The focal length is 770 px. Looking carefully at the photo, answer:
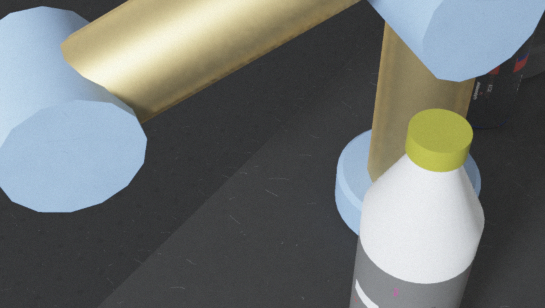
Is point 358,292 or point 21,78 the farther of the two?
point 358,292

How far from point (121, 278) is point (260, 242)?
36.93 inches

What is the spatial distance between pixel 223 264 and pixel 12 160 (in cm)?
20.0

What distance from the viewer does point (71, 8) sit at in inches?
80.56

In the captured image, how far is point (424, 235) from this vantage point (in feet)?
1.235

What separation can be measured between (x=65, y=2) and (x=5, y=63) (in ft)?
5.723

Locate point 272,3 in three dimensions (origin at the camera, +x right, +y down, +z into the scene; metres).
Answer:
(0.000, -0.076, 0.387)

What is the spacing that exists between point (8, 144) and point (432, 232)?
0.704ft

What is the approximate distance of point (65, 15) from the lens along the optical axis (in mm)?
439

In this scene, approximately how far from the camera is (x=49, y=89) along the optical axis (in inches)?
15.18

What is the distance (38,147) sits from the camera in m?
0.391

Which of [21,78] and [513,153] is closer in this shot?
[21,78]

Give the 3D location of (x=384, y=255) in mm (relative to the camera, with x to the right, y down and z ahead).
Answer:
(57, 52, 393)

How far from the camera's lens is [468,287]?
533 mm

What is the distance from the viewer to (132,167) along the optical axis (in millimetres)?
427

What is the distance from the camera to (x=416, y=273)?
390 mm

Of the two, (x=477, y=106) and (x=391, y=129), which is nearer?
(x=391, y=129)

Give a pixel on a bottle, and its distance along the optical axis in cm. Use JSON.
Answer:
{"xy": [420, 221], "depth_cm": 37.4}
